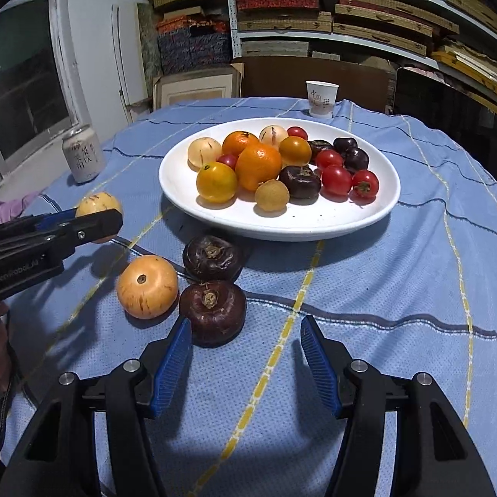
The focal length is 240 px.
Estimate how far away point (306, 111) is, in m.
0.472
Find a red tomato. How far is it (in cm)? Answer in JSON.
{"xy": [365, 182], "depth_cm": 19.5}
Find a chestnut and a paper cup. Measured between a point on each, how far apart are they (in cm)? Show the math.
Chestnut: at (214, 306), depth ≈ 13.5 cm
Paper cup: at (320, 94), depth ≈ 39.0 cm
Offset in the image plane ≈ 41.8 cm
Depth offset = 39.0 - 13.5 = 25.5 cm
Straight-line distance = sqrt(offset in the image plane^2 + depth offset^2) = sqrt(41.8^2 + 25.5^2) = 49.0 cm
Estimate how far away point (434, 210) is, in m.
0.197
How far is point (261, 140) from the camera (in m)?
0.277
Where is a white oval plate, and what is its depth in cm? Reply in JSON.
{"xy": [327, 218], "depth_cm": 19.8}
